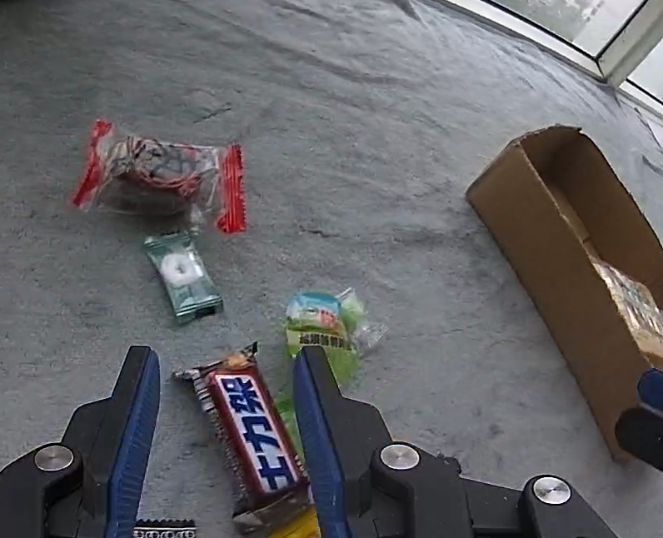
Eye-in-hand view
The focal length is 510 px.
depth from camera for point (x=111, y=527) 6.5 centimeters.
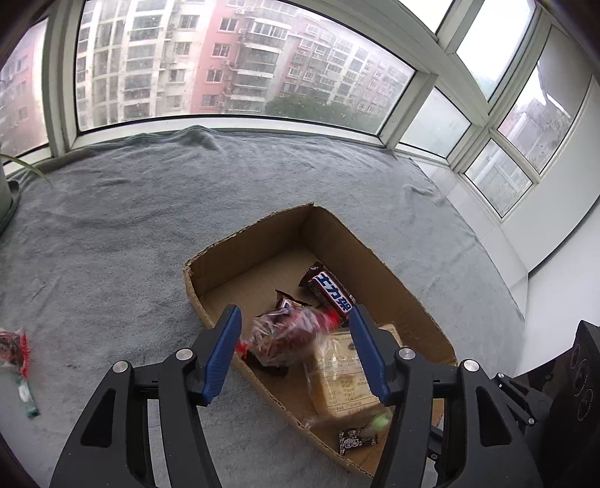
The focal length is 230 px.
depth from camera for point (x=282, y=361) 17.3 centimeters.
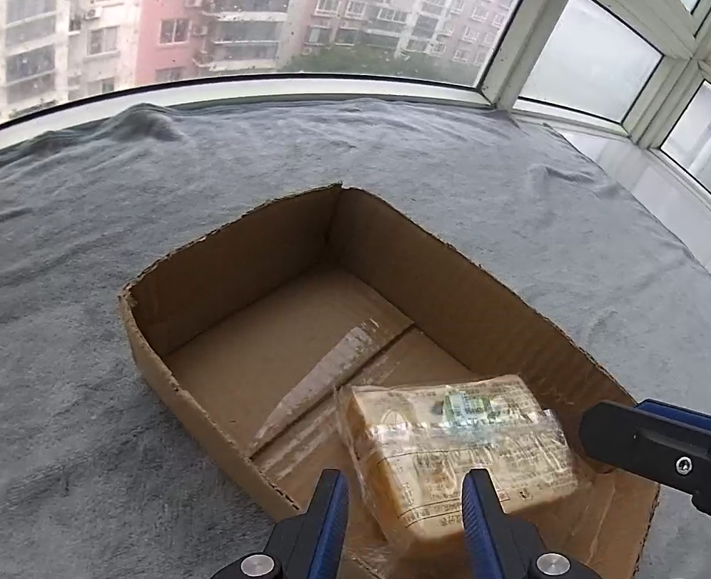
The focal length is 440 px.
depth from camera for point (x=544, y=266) 40.1 centimeters.
